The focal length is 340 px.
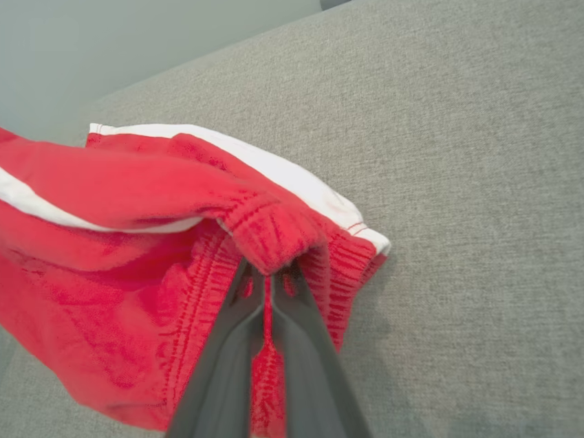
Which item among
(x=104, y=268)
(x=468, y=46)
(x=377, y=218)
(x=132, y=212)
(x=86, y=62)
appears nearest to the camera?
(x=132, y=212)

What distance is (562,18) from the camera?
0.201 metres

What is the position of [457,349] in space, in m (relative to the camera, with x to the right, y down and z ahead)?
(0.067, 0.053, 0.143)

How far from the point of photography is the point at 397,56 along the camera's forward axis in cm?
23.0

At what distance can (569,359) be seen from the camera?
13.1 centimetres

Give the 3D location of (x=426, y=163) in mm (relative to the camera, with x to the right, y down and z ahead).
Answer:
(69, -29, 184)

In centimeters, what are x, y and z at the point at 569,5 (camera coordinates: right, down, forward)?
(16.0, -12.4, 20.6)

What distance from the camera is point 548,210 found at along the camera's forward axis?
155mm

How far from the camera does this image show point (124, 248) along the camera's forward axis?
0.449 ft

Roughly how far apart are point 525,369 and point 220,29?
25.54 inches

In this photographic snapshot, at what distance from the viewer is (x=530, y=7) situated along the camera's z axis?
0.214 metres

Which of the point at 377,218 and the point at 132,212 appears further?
the point at 377,218

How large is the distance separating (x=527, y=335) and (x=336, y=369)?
4.43 inches

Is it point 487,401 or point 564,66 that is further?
point 564,66

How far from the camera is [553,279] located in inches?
5.64

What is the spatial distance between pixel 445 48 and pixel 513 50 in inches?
1.44

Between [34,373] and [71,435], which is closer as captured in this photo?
[71,435]

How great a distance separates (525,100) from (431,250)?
0.095 meters

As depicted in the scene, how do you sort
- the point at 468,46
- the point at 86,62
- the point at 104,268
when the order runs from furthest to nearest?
the point at 86,62 > the point at 468,46 > the point at 104,268

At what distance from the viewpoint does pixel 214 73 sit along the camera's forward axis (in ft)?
1.029

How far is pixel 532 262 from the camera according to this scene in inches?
5.84

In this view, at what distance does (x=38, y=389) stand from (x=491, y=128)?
321 mm

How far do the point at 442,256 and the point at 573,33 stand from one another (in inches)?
5.88
